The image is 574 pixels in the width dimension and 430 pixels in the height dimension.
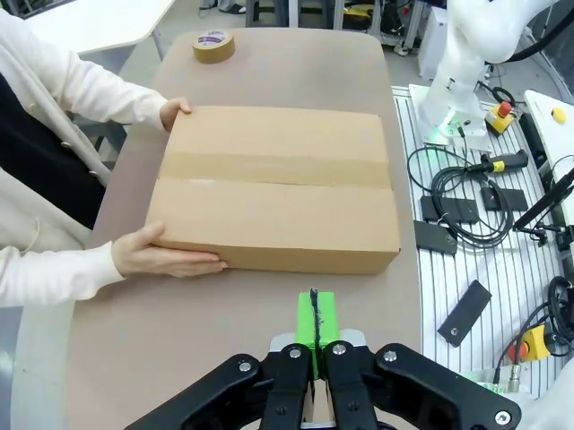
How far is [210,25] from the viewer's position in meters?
2.416

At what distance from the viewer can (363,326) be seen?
18.73 inches

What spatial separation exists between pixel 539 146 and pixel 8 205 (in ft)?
5.753

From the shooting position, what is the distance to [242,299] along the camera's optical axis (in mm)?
498

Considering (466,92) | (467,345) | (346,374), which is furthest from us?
(466,92)

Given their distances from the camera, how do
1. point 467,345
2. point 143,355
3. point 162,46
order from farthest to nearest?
point 162,46, point 467,345, point 143,355

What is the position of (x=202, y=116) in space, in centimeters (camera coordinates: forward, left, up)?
(53.1, 14.4, 17.6)

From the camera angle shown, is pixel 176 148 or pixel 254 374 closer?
pixel 254 374

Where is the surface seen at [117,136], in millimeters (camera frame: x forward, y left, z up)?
(1472, 855, 419)

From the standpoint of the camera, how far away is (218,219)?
44.2cm

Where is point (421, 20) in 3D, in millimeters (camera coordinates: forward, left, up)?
(1945, -1015, 1475)

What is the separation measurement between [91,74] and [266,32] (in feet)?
1.685

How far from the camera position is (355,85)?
0.712 meters

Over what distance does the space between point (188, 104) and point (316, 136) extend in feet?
0.765

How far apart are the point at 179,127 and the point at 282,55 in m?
0.401

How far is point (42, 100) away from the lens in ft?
1.410

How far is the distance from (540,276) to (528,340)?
0.674 feet

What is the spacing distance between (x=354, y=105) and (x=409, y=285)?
0.407 m

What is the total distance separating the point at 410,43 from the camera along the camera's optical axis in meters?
2.074

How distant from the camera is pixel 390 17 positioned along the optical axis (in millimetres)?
2103

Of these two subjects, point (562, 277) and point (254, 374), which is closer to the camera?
point (254, 374)

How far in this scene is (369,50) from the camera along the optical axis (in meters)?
0.779

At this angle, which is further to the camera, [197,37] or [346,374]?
[197,37]
